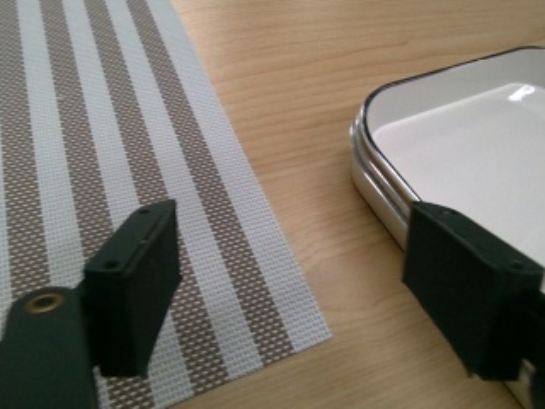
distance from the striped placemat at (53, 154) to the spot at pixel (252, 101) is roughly 4 inches
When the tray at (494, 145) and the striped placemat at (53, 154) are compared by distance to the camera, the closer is the striped placemat.
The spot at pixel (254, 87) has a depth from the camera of 7 inches.
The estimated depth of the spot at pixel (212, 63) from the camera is 8 inches.
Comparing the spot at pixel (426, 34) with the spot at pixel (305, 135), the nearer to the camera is the spot at pixel (305, 135).
